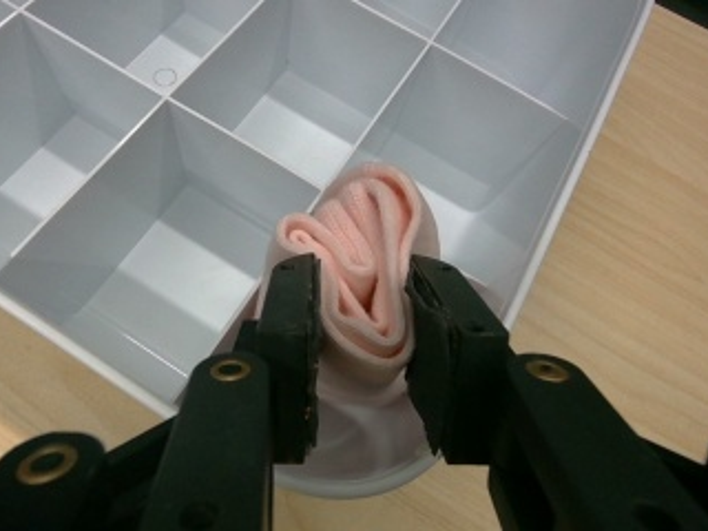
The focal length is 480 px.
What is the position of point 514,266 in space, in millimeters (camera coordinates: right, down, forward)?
(46, 0, 143)

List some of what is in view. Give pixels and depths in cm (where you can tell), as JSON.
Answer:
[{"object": "rolled pink cloth", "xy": [361, 242]}, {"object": "white divided tray", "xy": [18, 142], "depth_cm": 18.9}]

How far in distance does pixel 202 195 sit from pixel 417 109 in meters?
0.101

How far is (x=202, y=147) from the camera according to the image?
171 millimetres

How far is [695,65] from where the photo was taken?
300 millimetres

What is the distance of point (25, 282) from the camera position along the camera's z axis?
0.144 meters

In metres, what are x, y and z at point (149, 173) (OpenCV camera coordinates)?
(-0.076, -0.034, 0.174)

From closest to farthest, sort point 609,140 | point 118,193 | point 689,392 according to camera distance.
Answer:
1. point 118,193
2. point 689,392
3. point 609,140

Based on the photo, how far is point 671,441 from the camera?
8.17 inches

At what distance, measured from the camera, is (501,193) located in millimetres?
217

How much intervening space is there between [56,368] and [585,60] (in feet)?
0.814

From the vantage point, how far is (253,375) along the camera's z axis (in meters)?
0.066

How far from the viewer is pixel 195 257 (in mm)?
196

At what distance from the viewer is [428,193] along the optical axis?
22.8cm

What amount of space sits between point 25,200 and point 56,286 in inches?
2.30

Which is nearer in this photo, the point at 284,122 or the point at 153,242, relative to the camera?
the point at 153,242

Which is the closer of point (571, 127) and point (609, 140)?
point (571, 127)

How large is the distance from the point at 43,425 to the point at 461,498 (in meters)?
0.154
